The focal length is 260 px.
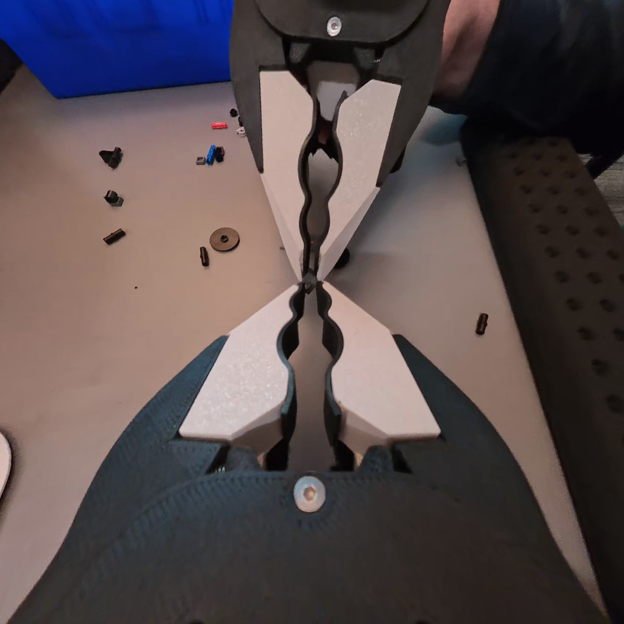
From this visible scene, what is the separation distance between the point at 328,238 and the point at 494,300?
14.9cm

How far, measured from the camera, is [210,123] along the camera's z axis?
0.278 metres

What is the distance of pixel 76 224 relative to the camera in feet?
0.727

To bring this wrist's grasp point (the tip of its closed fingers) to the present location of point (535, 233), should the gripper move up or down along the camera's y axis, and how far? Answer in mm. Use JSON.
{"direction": "up", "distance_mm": 45}

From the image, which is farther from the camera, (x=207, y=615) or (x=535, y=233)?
(x=535, y=233)

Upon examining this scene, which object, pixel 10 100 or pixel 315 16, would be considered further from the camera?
pixel 10 100

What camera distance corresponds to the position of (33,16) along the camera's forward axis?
0.751 feet

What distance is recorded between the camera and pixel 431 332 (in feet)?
0.627

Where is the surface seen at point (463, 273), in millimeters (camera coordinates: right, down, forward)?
(123, -31, 212)

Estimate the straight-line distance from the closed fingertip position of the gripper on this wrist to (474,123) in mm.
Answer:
270

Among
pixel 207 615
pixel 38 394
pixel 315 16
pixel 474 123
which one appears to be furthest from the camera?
pixel 474 123

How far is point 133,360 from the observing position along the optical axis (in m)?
0.178

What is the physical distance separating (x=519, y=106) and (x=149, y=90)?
38.0 centimetres

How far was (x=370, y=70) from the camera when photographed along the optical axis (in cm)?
11.5

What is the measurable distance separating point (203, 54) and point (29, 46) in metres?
0.155

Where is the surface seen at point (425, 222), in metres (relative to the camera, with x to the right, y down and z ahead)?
(0.101, -0.079, 0.232)

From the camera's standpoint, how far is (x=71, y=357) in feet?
0.583

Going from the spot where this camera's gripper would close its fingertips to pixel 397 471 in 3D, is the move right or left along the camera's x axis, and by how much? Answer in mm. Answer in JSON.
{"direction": "right", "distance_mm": 20}

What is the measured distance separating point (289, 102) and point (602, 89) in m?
0.291

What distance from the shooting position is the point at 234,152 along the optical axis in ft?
0.857

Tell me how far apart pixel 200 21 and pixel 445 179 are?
0.929 feet

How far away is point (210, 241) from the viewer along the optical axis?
216mm

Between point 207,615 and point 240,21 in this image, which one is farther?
point 240,21

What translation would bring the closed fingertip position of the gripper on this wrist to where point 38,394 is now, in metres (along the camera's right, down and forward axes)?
(-0.176, 0.068, 0.017)

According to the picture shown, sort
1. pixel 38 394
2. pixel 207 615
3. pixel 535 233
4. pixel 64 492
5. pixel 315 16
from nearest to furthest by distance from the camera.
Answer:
1. pixel 207 615
2. pixel 315 16
3. pixel 64 492
4. pixel 38 394
5. pixel 535 233

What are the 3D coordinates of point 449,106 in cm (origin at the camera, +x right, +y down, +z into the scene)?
(12.5, -18.5, 23.6)

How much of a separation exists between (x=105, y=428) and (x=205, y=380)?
138 mm
